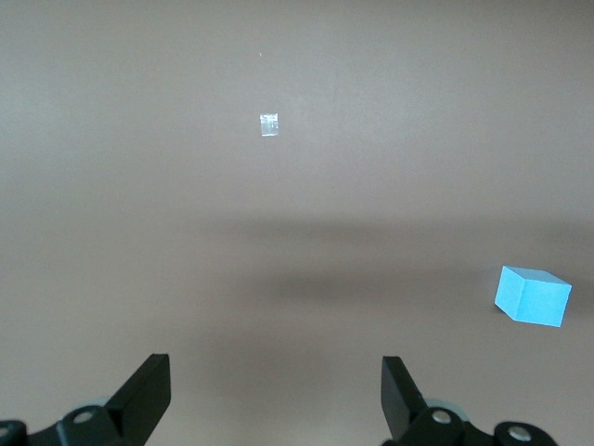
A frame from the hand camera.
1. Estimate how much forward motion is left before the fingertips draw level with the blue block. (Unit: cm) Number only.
30.7
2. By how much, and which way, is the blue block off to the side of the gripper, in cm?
right: 32.0
